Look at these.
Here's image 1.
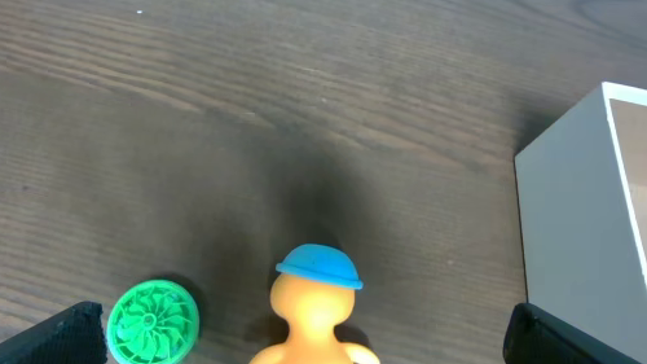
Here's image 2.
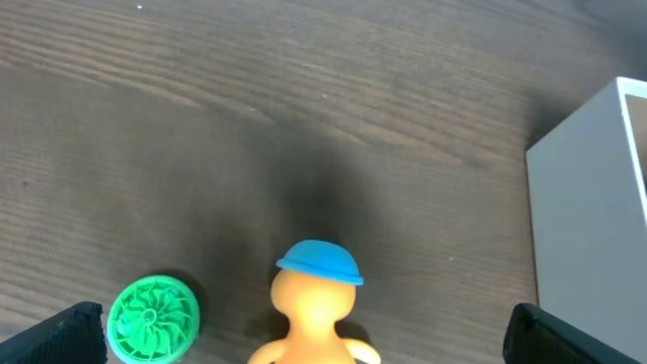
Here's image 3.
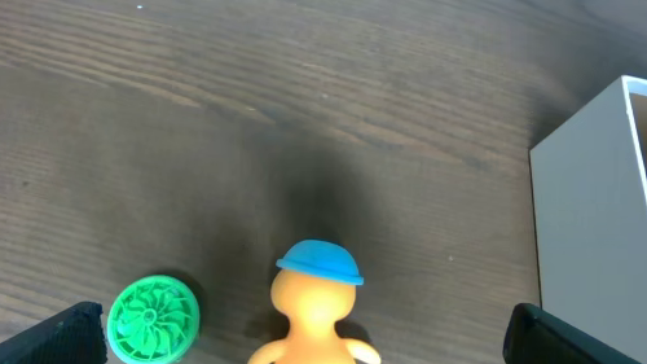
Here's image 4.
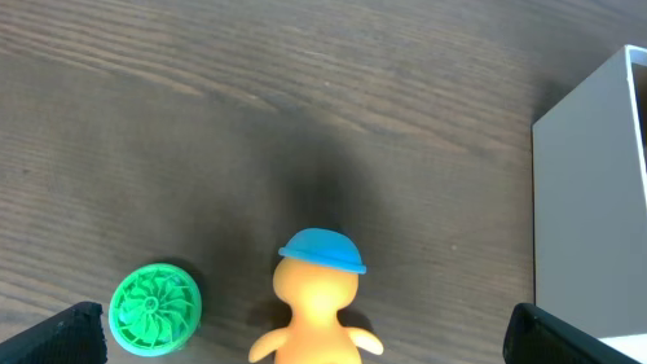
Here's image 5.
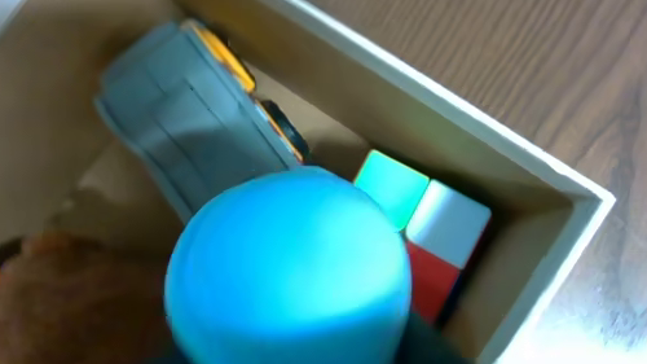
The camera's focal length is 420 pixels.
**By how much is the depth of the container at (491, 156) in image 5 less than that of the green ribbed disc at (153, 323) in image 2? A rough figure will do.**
5 in.

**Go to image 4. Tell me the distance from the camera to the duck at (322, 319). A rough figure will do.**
9 in.

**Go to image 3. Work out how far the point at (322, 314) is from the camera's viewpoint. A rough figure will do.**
10 in.

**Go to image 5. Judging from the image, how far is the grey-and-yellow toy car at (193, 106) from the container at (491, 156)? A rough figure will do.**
4 in.

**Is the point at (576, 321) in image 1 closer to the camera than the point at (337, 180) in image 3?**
Yes.

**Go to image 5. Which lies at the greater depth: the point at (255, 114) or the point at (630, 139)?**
The point at (630, 139).

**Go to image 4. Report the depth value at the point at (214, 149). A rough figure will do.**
12 in.

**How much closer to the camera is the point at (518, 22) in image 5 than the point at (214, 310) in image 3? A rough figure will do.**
2 in.

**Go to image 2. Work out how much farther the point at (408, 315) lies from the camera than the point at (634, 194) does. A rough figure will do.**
2 in.

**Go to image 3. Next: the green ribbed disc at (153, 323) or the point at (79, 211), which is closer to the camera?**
The green ribbed disc at (153, 323).

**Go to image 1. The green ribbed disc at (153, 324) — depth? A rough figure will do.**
9 in.

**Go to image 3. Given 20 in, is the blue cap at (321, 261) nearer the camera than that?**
Yes.

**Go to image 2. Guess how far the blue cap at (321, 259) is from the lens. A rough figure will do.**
10 in.

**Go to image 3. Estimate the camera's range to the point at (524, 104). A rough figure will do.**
16 in.

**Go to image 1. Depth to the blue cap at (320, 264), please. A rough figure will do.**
10 in.

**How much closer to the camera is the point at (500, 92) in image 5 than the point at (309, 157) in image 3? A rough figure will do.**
5 in.

